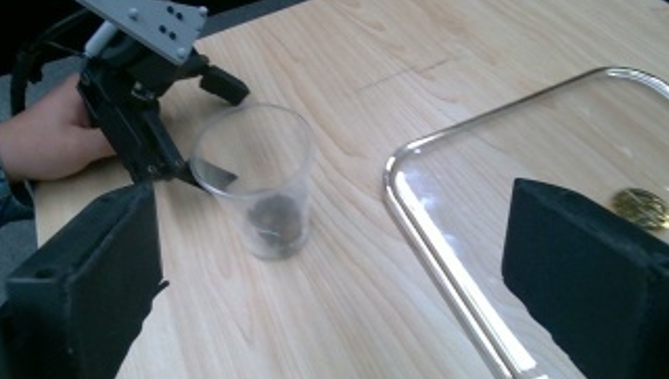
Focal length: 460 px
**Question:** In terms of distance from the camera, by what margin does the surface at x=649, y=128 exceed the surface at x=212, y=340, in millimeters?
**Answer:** 82 mm.

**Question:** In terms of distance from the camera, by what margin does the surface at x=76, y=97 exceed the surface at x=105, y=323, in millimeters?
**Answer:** 247 mm.

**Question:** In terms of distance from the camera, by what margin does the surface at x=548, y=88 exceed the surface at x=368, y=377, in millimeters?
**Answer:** 120 mm.

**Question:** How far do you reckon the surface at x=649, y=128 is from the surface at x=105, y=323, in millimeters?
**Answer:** 411 mm.

